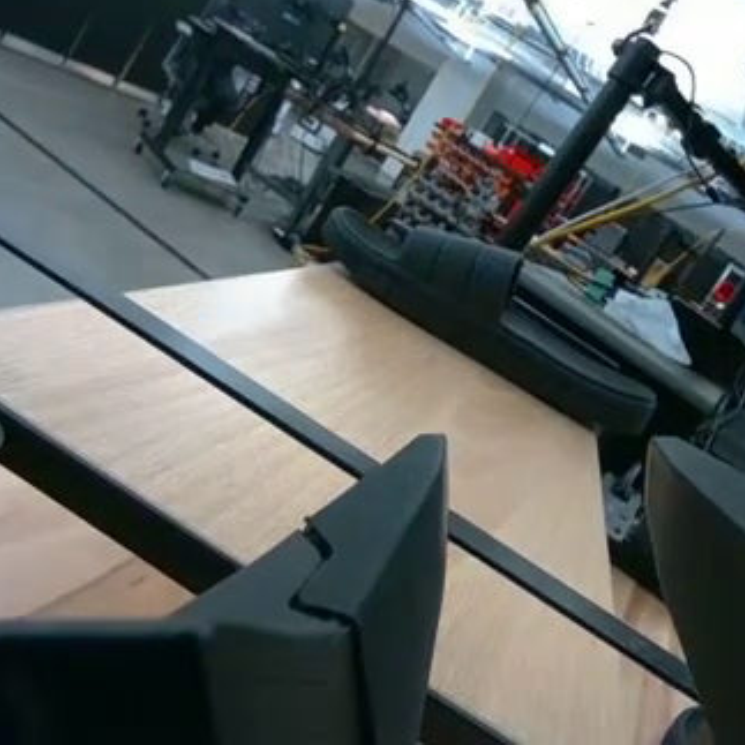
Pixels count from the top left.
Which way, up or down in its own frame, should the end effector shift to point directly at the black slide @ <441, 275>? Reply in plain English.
In the gripper's own frame, pointing straight at the black slide @ <441, 275> requires the gripper to move down.
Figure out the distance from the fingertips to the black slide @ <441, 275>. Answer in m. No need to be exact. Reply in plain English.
The black slide @ <441, 275> sits 0.34 m from the gripper's fingertips.
